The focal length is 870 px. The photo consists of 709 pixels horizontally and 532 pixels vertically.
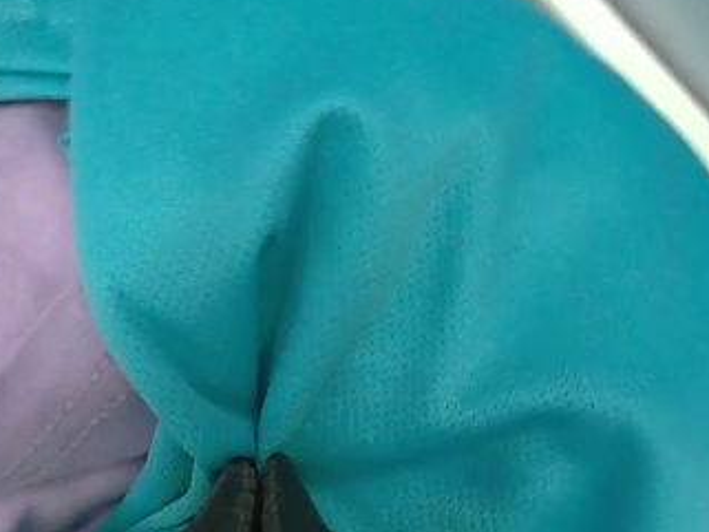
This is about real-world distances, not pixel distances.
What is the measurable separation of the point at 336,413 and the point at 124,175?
0.047m

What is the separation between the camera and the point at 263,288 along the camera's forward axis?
130 mm

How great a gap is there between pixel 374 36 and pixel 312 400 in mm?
57

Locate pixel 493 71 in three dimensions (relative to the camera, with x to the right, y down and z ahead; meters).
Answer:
(0.022, -0.030, 0.145)

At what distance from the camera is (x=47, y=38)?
0.142 metres

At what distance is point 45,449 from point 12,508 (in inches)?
0.47

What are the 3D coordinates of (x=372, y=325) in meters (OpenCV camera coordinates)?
(0.002, 0.009, 0.131)

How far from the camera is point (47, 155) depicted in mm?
138

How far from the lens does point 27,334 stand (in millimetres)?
127

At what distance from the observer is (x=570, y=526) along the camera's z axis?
135 mm

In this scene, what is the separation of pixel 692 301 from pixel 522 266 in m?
0.033

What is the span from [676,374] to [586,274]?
2.2cm

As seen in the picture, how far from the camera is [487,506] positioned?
0.132m

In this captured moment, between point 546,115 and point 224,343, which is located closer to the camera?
point 224,343

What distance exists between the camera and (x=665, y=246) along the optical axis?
15.1cm

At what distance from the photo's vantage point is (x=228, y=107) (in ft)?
0.431

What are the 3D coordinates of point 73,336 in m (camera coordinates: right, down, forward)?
(-0.043, 0.011, 0.129)

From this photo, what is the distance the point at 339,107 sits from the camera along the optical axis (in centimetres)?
13.2

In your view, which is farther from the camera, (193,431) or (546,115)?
(546,115)

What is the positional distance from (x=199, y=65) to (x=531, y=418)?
0.241 feet
